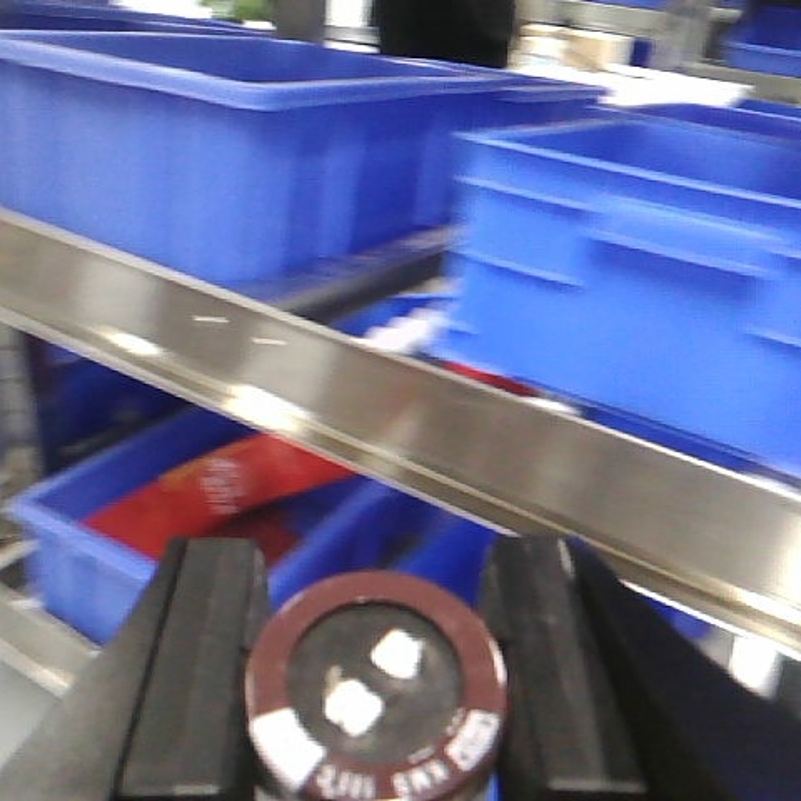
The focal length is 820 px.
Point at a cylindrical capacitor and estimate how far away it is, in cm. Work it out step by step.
Position in the image: (377, 683)
Edge pixels: (244, 685), (506, 685)
Size in the image = 506 − 244 = 262 px
Real size ≈ 2.9 cm
Depth = focal length × real size ÷ size in the image = 820 × 2.9 ÷ 262 = 9.1 cm
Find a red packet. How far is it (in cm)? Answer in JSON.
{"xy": [231, 493], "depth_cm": 114.1}
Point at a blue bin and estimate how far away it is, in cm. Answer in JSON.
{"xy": [74, 559], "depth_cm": 102.7}
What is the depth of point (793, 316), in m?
0.478
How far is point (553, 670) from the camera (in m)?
0.094
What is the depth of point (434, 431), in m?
0.571
